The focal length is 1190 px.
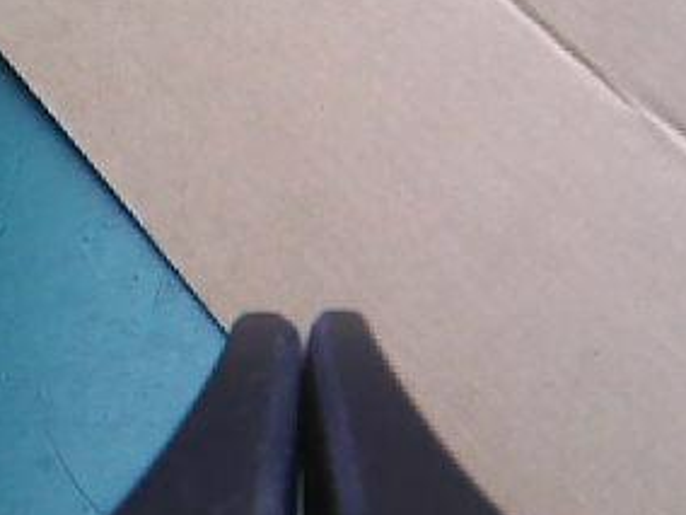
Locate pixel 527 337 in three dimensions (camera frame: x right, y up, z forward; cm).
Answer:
(4.0, -1.7, 26.8)

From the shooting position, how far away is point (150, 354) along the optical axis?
264mm

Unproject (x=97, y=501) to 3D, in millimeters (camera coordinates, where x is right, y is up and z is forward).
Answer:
(-50, -49, 253)

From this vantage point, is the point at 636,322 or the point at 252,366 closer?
the point at 252,366

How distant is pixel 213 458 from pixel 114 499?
170 mm

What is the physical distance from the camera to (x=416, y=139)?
28.0 cm

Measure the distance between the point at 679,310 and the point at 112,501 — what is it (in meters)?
0.128

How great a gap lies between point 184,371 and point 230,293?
20 millimetres

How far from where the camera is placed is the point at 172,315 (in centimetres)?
26.8

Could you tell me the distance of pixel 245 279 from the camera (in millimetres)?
271

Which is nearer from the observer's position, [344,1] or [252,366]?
[252,366]

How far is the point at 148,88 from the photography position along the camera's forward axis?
11.28 inches

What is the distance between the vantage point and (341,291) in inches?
10.62

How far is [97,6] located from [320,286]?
3.63 inches

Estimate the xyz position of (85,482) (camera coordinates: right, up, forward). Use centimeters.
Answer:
(-5.3, -4.6, 25.4)

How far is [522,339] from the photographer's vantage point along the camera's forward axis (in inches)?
10.55

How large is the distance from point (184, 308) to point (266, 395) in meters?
0.169

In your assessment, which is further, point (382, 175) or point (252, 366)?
point (382, 175)

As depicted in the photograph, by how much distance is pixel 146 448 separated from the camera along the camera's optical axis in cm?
25.7

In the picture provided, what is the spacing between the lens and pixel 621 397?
26.5cm
